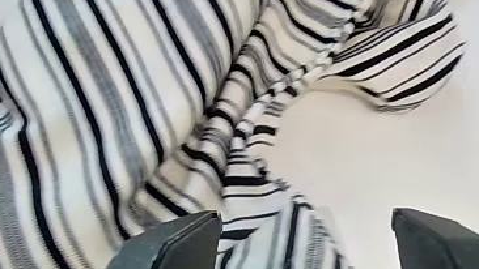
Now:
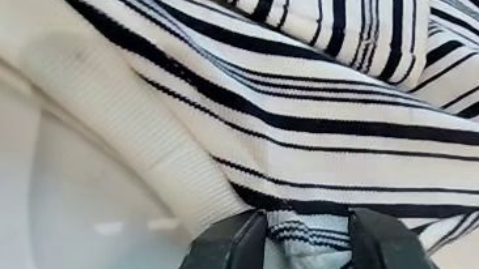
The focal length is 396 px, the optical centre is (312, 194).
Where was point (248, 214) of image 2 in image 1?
on the gripper
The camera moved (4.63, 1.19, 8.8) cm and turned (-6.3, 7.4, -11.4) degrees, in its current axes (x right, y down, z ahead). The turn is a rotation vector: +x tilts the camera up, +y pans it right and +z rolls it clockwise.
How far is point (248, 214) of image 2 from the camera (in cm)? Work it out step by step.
Same point in image 1: it moves with the camera, so can't triangulate
Depth by eye ~ 9.5 cm
